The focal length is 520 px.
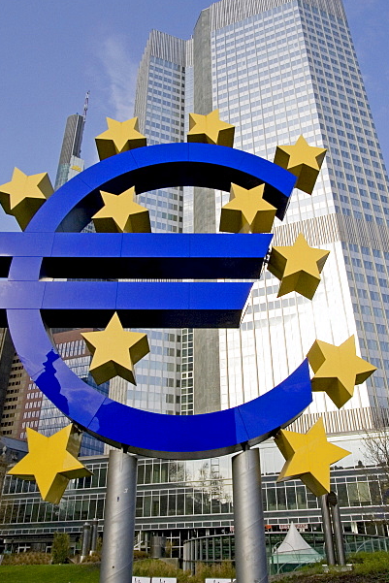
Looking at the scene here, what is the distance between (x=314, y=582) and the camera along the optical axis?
57.4ft

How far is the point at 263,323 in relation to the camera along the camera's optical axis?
6911 cm

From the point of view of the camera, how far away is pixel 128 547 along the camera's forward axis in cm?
1209

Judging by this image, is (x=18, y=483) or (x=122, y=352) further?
(x=18, y=483)

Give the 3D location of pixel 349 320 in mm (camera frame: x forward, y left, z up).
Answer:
(65534, -19618, -3619)

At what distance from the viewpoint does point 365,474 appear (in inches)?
1839

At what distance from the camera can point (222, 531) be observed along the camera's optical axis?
49821mm

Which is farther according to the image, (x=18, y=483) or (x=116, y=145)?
(x=18, y=483)

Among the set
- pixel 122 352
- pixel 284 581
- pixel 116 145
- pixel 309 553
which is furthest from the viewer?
pixel 309 553

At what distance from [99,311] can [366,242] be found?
66917 mm

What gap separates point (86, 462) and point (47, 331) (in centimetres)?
4582

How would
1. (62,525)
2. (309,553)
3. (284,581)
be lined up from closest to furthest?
(284,581) → (309,553) → (62,525)

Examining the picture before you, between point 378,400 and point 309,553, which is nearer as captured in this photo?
point 309,553

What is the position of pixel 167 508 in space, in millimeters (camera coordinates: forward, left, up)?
(51033, 2592, -20946)

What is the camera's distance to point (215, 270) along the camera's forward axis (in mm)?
13465

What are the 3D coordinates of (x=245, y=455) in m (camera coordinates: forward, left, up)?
(12.60, -1.24, -3.92)

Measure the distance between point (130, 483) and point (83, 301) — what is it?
448 centimetres

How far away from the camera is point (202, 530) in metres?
50.4

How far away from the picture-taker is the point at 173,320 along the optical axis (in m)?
13.2

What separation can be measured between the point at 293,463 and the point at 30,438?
5.59 metres

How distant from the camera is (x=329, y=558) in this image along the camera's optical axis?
72.0 ft

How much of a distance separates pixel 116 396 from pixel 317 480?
68.1 metres

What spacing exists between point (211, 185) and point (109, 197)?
11.1ft
